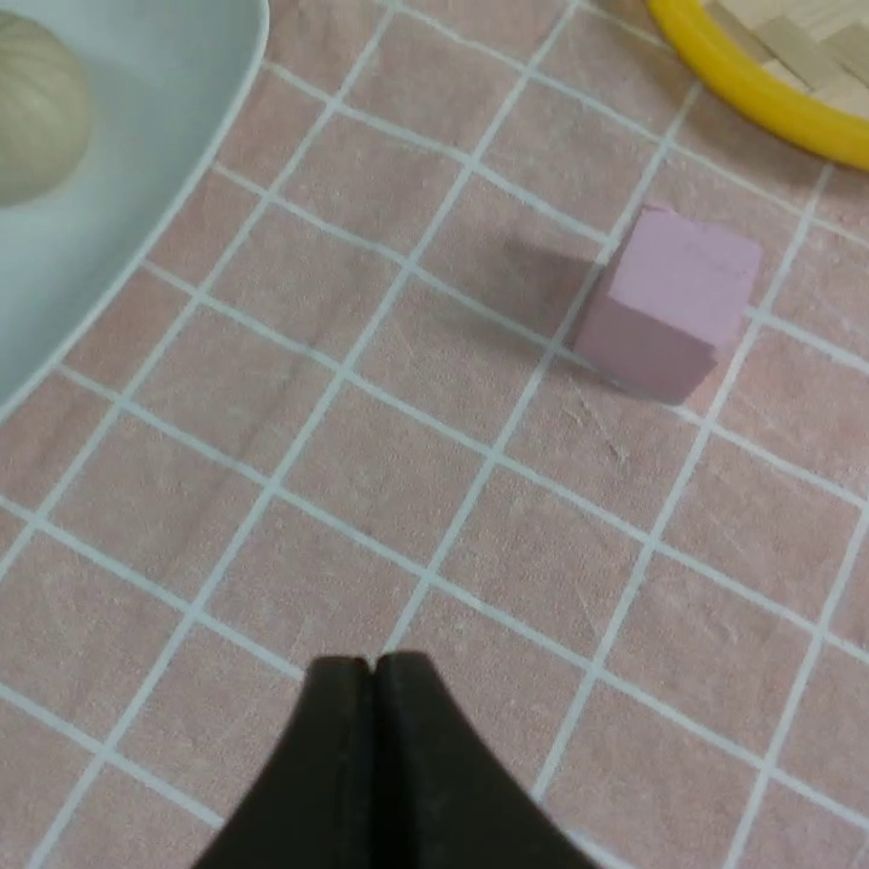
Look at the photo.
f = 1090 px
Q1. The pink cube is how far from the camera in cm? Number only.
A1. 28.5

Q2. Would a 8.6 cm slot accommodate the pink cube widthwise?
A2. yep

